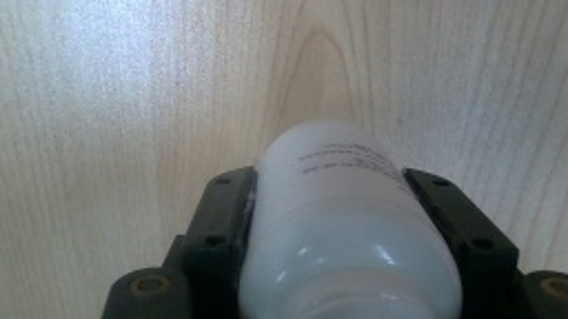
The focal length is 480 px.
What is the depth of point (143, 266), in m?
0.157
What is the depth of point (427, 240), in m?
0.074
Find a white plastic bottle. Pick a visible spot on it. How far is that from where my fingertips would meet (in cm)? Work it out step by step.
Where the fingertips would meet: pixel (316, 225), depth ≈ 11.2 cm
White plastic bottle: pixel (349, 278), depth ≈ 6.9 cm
Ahead = object depth - fingertip depth = 6.9 - 11.2 = -4.3 cm
Right of the fingertips ≈ 0.1 cm
Down from the fingertips ≈ 0.4 cm
Total distance = √(ahead² + right² + down²) = √((-4.3)² + 0.1² + 0.4²) = 4.3 cm
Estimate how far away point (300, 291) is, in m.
0.070
